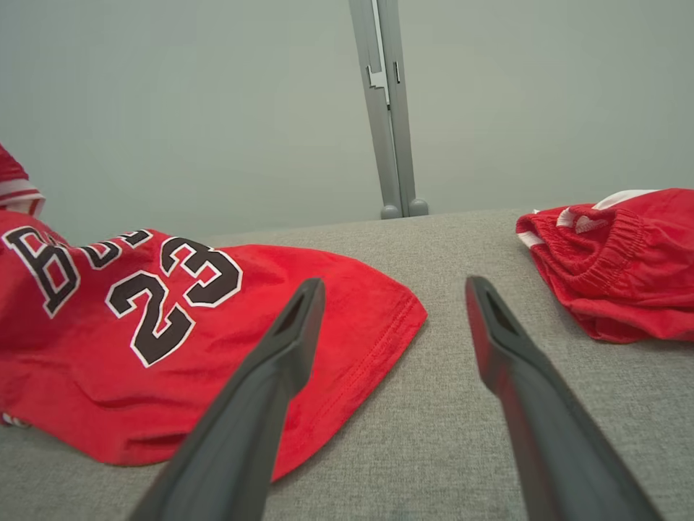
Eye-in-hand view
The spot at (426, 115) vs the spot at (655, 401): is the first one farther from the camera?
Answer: yes
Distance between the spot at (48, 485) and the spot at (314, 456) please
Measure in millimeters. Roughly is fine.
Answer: 152 mm
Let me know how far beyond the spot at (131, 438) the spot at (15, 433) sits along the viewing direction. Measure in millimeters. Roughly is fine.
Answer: 33 mm
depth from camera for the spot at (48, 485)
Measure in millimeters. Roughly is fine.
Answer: 202 mm
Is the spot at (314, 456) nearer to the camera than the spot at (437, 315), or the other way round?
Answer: the spot at (314, 456)
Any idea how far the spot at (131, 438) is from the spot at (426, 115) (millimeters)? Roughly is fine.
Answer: 590 mm
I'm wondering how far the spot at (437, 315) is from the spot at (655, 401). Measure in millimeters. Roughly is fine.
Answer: 127 mm
